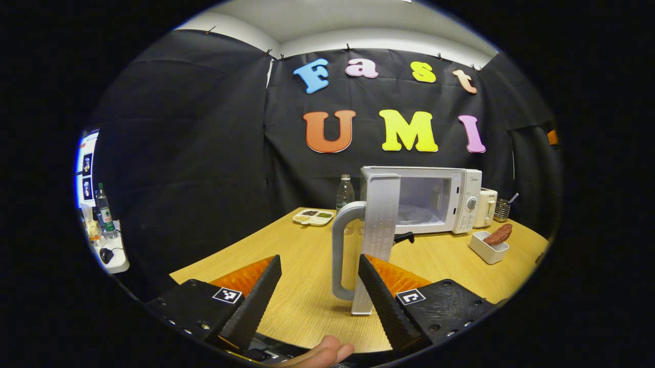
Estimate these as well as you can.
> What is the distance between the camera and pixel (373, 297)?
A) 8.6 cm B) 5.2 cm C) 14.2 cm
A
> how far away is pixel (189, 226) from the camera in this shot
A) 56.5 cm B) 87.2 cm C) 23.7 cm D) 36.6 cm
A
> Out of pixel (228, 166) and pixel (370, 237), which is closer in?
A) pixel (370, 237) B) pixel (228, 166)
A
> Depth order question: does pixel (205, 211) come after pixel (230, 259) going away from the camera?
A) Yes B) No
A
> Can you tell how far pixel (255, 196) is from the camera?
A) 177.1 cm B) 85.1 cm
B
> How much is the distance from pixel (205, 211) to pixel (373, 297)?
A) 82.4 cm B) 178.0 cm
A
